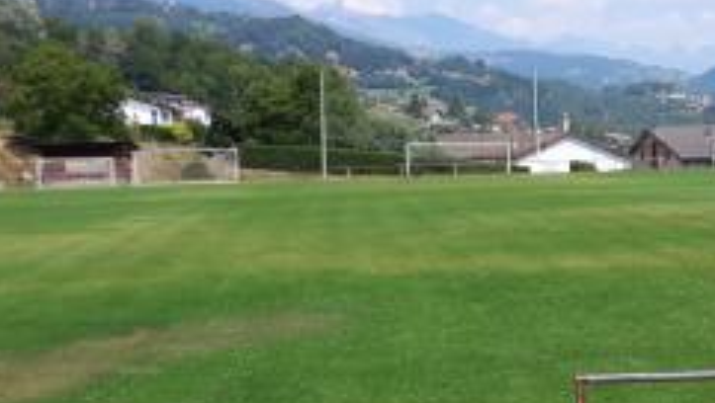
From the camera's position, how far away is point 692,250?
24922 millimetres

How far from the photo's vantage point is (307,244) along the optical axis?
29.8 metres

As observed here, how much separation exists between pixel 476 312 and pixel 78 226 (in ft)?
73.4

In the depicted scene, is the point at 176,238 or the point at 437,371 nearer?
the point at 437,371

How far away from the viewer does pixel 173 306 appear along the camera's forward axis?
2041cm

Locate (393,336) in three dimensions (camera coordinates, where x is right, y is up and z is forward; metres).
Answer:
(0.45, -1.70, 16.84)

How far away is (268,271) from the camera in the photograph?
80.1ft

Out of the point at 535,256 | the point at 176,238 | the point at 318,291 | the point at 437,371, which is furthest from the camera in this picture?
the point at 176,238

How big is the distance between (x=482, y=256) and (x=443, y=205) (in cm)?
1732

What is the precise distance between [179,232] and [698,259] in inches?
619

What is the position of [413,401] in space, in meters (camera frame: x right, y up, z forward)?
(0.56, -1.99, 13.23)

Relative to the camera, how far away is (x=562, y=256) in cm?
2480

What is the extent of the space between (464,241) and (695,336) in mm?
13366

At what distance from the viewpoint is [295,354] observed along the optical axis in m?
16.2

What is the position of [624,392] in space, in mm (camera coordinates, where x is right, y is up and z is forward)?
(2675, -1928, 13173)

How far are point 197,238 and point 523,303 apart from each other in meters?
15.2

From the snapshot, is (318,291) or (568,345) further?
(318,291)

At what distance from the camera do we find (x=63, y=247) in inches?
1235

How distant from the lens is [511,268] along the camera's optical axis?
2327 cm

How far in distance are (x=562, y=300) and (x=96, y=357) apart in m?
6.49

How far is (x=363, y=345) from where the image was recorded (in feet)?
53.9

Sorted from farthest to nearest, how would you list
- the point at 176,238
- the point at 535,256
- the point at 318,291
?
1. the point at 176,238
2. the point at 535,256
3. the point at 318,291
